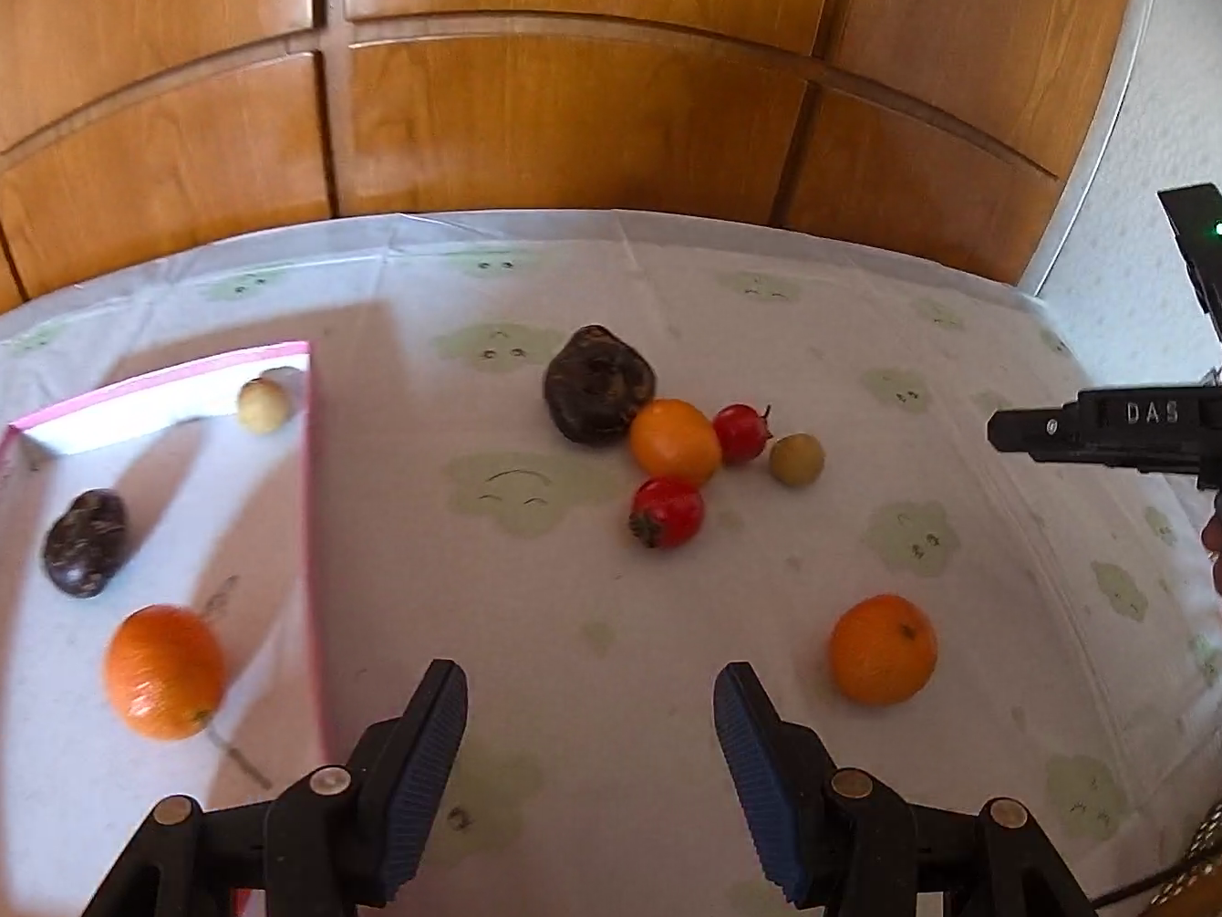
**Could you tell me the width of the dark wrinkled fruit located at (600,380)? Answer in a sentence.**
The dark wrinkled fruit located at (600,380) has a width of 4 centimeters.

**How much is the width of the red tomato located at (666,515)? Answer in a sentence.**
The true width of the red tomato located at (666,515) is 3 centimeters.

**Which is the far one, the red tomato located at (666,515) or the orange located at (884,639)? Answer in a sentence.**
Checking the red tomato located at (666,515) against the orange located at (884,639), the farther from the camera turns out to be the red tomato.

